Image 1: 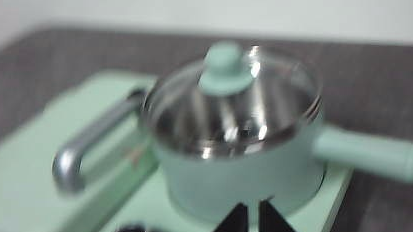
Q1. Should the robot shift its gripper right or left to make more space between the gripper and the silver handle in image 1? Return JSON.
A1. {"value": "right"}

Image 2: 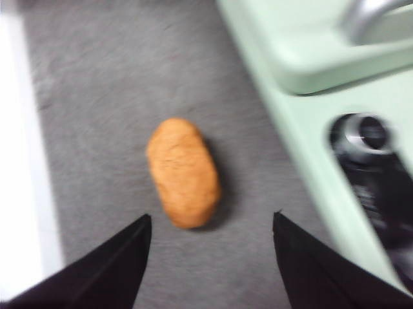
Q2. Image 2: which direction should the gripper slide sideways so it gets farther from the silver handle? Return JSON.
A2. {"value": "left"}

